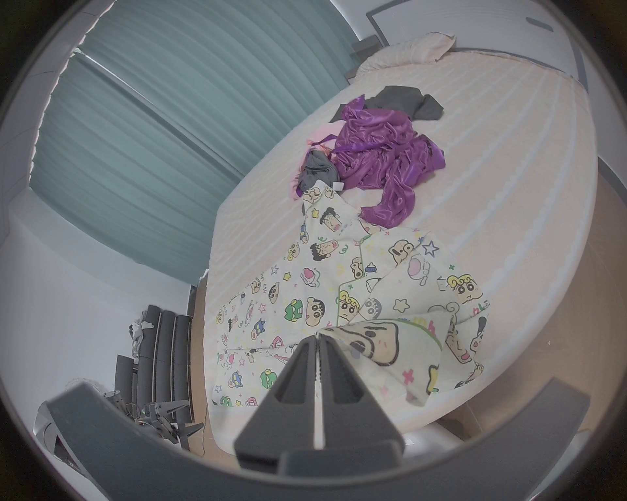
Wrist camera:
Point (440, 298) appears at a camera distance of 7.5 in.
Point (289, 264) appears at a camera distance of 15.7 in.
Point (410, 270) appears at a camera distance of 9.3 in.
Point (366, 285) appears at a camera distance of 10.3 in.
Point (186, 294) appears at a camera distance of 74.2 in.
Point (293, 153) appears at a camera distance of 29.9 in.
